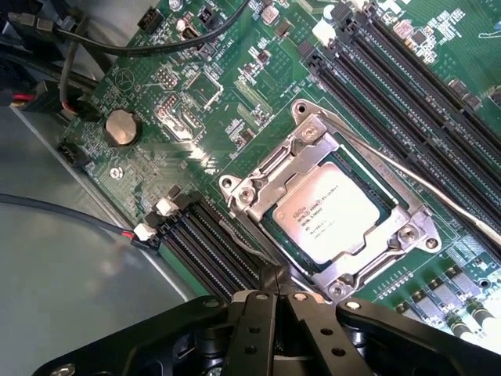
<question>To move the view from the metal-framed socket at pixel (251, 193) over to the thin metal lever at pixel (438, 196), should the camera pan left or right?</question>
<answer>right</answer>
<question>Once the picture is given a quarter turn to the left, is the cpu at pixel (336, 215) positioned lower or higher than the thin metal lever at pixel (438, 196)?</question>
<answer>lower</answer>
<question>Should a person facing the camera turn left to look at the cpu at pixel (336, 215)?</question>
<answer>yes</answer>
